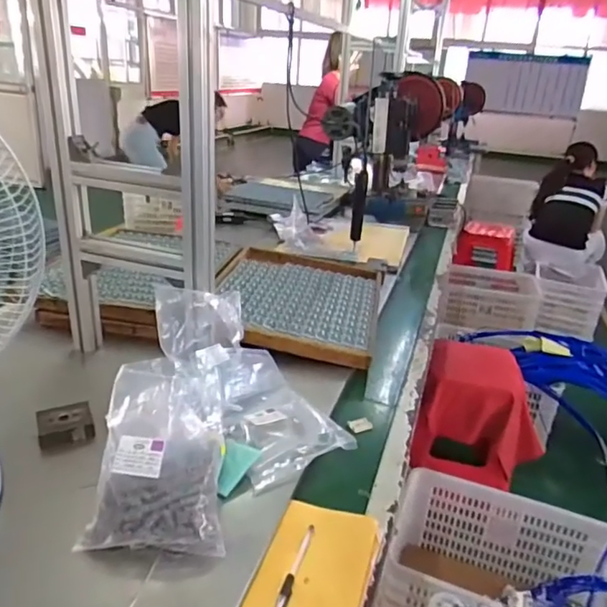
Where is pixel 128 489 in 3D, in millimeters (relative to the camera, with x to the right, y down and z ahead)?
(-215, 229, 653)

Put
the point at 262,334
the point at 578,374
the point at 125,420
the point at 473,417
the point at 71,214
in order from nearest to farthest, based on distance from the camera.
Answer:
the point at 125,420, the point at 71,214, the point at 262,334, the point at 473,417, the point at 578,374

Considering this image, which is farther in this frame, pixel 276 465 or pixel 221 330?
pixel 221 330

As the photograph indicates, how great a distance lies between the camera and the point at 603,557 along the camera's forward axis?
1406 millimetres

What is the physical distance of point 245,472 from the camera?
768 millimetres

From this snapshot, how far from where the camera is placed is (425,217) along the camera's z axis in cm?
235.8

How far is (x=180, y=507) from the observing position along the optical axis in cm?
64.7

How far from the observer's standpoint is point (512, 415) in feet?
5.49

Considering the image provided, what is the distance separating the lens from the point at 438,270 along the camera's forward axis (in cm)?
182.1

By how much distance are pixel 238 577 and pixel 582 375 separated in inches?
78.58

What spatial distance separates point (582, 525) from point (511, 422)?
0.34 m

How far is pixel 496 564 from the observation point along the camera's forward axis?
61.47 inches

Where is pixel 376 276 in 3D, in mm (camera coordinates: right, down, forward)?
(209, -77, 1527)

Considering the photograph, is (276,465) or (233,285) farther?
(233,285)

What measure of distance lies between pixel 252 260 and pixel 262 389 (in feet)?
2.01

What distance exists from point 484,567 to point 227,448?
1.16m

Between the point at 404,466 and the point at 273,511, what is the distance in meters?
0.25

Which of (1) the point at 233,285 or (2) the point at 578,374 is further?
(2) the point at 578,374

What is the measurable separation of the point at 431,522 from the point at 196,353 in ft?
3.49

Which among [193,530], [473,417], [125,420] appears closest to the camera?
[193,530]

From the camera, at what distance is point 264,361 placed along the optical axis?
101.6cm

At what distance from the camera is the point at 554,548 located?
1484 mm

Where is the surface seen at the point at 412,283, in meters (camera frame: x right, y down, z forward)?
(0.355, -0.064, 1.723)
